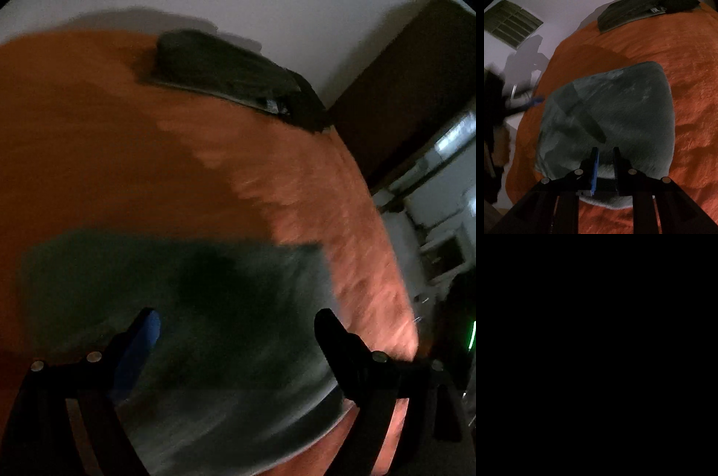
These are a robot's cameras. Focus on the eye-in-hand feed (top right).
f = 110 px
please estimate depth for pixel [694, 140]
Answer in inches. Approx. 5.0 in
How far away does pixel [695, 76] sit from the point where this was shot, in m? Approx. 0.153 m
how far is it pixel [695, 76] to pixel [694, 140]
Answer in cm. Approx. 13.3 cm
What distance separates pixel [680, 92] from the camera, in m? Approx. 0.168 m
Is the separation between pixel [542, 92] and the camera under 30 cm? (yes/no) No
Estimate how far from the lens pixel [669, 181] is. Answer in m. Approx. 0.060 m
